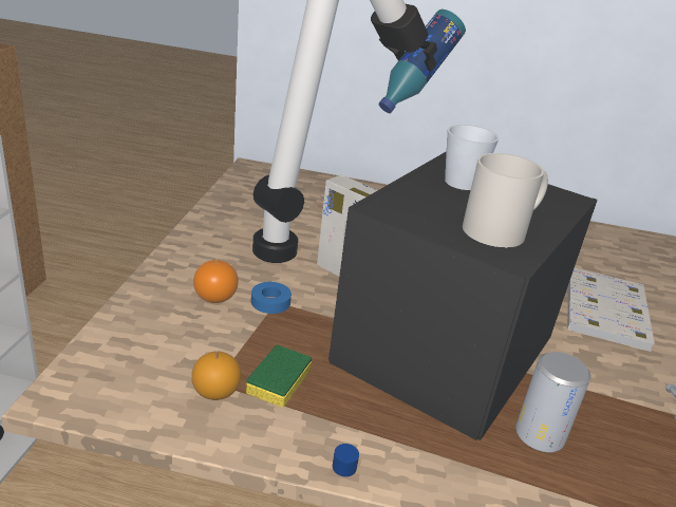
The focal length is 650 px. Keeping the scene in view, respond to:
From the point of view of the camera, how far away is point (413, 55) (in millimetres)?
1221

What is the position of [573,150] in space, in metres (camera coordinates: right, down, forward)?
(0.519, -0.227, 1.445)

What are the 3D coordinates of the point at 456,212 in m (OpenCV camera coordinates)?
(0.158, -0.054, 0.871)

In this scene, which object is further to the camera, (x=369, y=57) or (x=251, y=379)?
(x=369, y=57)

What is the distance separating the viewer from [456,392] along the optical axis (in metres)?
0.86

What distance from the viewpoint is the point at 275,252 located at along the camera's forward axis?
3.888 ft

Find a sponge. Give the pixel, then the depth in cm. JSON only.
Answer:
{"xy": [279, 375], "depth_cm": 89.6}

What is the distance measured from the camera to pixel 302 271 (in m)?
1.19

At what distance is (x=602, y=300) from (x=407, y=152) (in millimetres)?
563

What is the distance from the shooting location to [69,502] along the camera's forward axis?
1602 mm

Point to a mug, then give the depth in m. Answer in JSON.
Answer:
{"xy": [503, 199], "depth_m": 0.769}

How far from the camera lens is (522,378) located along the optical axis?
0.99 meters

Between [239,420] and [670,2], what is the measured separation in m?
1.13

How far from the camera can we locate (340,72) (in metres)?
1.46

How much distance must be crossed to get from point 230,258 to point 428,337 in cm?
48.0

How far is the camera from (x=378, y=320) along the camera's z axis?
34.89 inches

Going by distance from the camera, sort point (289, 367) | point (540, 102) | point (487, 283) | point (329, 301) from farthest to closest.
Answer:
point (540, 102), point (329, 301), point (289, 367), point (487, 283)

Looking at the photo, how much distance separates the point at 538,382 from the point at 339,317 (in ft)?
0.92

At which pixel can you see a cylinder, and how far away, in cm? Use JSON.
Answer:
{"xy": [345, 459], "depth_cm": 78.4}

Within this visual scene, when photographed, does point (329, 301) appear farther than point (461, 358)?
Yes
